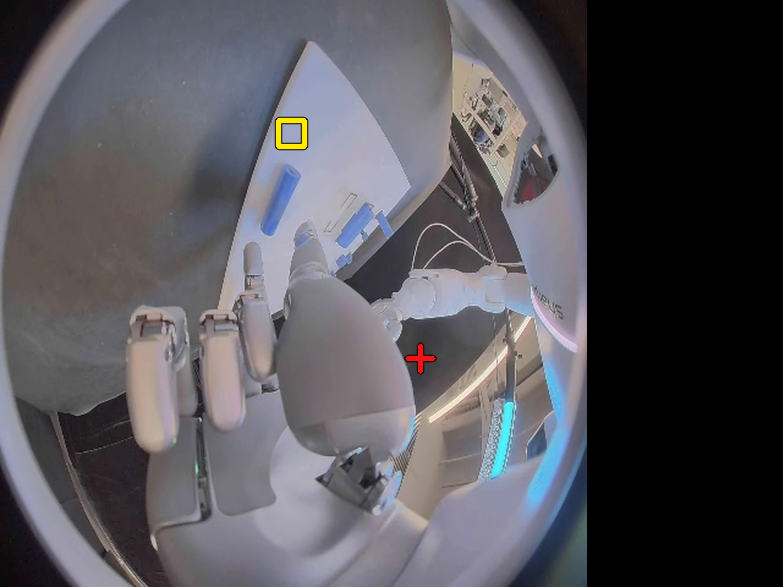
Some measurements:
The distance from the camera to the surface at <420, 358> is 82.6 centimeters.
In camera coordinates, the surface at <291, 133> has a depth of 9.1 centimeters.
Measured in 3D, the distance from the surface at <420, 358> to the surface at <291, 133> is 120.5 centimeters.
